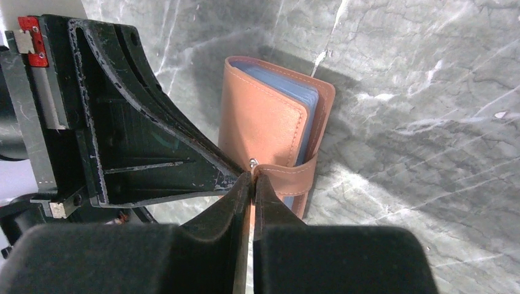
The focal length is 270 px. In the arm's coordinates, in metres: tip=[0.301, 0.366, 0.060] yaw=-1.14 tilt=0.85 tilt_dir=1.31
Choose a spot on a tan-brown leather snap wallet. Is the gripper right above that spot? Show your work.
Tan-brown leather snap wallet: pixel (264, 116)
Spot straight below the gripper: (272, 169)
Error right in the picture ≈ -0.006 m
Error up in the picture ≈ 0.032 m
Picture right, in the arm's axes = (cos(yaw), sin(yaw)) = (cos(-1.14), sin(-1.14)) = (0.418, -0.909)
Picture up, in the arm's axes = (-sin(yaw), cos(yaw)) = (0.909, 0.418)
Move = error right × picture right + error up × picture up = -0.006 × (0.418, -0.909) + 0.032 × (0.909, 0.418) = (0.027, 0.019) m
Goal = tip + move = (0.301, 0.366) + (0.027, 0.019) = (0.328, 0.385) m
Length of the move = √(0.027² + 0.019²) = 0.033 m
Lined up (within 0.02 m)? 0.033 ≥ 0.02, so no
